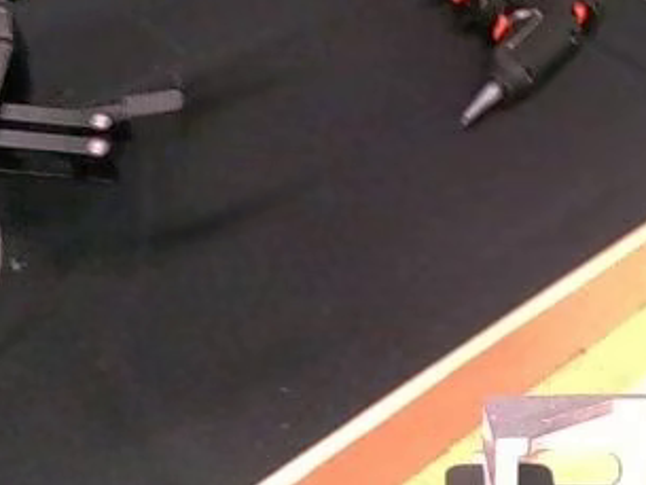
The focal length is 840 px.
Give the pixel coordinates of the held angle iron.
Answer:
(575,458)

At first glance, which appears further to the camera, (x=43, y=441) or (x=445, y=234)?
(x=445, y=234)

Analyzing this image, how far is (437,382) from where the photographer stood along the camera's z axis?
0.847 feet

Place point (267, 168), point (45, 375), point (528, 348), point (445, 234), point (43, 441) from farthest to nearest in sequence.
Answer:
point (267, 168)
point (445, 234)
point (45, 375)
point (43, 441)
point (528, 348)

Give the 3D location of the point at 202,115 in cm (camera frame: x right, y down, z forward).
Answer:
(-6.0, -6.5, 43.5)

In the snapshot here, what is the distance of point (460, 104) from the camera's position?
415mm

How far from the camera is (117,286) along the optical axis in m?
0.356

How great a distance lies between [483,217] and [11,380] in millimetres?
197

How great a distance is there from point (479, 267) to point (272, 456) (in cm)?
11.3

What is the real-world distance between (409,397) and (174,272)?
0.456ft

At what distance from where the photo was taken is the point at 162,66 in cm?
47.4

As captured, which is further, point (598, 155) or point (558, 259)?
point (598, 155)

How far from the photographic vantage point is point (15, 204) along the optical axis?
1.316 ft

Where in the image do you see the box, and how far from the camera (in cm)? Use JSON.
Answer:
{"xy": [479, 375], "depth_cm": 27.0}

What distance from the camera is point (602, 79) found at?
0.415 meters

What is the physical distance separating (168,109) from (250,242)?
9.4 centimetres

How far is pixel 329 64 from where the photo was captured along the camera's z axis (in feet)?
1.495

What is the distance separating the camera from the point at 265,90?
44.6 centimetres

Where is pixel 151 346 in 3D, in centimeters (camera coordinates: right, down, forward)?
(-6.4, 3.9, 33.2)
